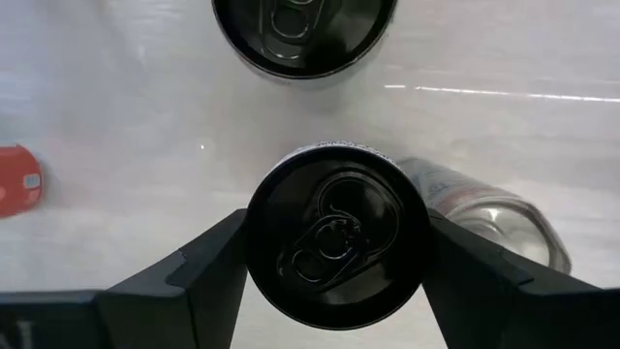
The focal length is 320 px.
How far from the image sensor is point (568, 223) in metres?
0.242

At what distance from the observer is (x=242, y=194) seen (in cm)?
26.2

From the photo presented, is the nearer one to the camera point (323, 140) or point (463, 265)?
point (463, 265)

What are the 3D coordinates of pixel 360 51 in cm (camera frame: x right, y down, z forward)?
(1.5, -3.6, 9.2)

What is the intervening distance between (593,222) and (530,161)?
69 millimetres

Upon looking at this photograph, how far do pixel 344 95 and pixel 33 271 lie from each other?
0.324 meters

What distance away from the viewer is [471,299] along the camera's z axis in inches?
2.86

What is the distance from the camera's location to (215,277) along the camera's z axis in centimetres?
7.2

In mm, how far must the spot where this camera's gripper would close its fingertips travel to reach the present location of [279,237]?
24

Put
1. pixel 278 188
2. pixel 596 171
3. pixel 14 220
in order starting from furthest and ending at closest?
1. pixel 14 220
2. pixel 596 171
3. pixel 278 188

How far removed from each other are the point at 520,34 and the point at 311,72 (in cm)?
21.6

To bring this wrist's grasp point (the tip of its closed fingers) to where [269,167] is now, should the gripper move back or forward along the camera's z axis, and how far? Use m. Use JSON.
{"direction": "forward", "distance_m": 0.149}

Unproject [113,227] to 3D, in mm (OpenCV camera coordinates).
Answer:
(-173, 47, 275)

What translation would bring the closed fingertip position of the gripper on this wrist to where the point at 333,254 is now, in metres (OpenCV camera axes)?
(-0.003, 0.006, -0.014)

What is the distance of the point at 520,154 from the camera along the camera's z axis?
0.238 m

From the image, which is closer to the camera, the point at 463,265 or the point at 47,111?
the point at 463,265

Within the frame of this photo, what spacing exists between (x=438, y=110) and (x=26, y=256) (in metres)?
0.383

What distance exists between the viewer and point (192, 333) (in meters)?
0.062

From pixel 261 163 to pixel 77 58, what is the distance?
175 millimetres

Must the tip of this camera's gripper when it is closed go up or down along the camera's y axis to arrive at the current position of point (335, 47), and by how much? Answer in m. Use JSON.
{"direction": "up", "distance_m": 0.056}

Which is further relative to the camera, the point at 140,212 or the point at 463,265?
the point at 140,212

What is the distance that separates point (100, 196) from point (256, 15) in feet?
0.831

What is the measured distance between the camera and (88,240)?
279 mm

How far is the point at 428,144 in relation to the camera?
0.800 ft

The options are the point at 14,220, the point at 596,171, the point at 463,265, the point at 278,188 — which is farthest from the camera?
the point at 14,220

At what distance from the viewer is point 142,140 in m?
0.263

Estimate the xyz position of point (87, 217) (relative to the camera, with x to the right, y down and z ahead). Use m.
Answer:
(-0.197, 0.038, 0.276)
